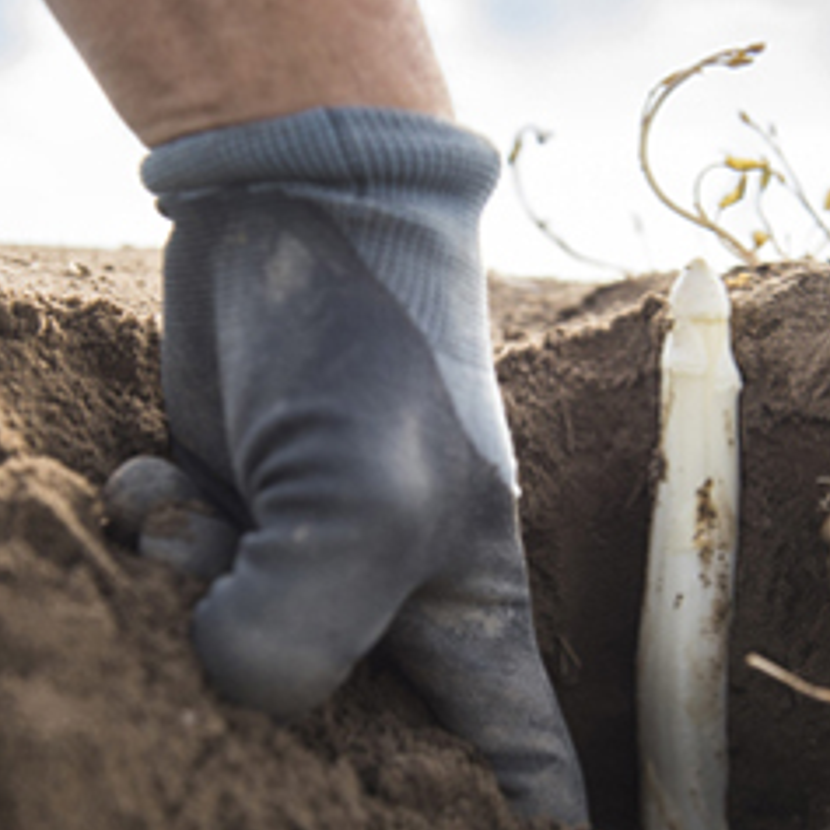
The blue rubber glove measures 4.0 in across.
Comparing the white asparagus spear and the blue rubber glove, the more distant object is the white asparagus spear.
